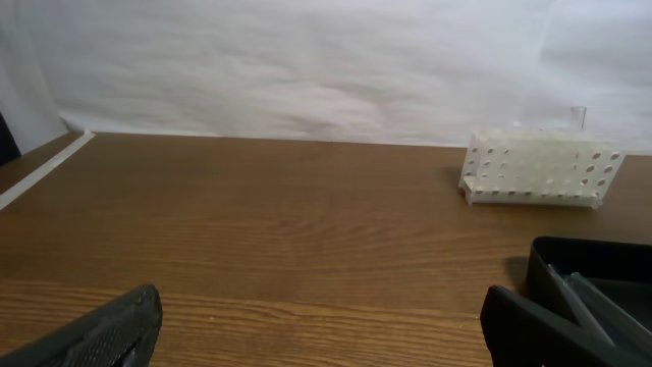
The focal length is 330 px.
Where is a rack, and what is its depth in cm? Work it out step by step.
Pixel: (540, 168)
Endpoints: (540, 203), (543, 131)
Apparent size = sqrt((543 - 540)**2 + (203 - 131)**2) = 72 px
Actual size ~ 9.9 cm
Depth = focal length * actual size / apparent size = 330 * 9.9 / 72 = 45.4 cm
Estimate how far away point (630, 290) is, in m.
0.32
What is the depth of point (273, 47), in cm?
56.1
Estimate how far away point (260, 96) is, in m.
0.61
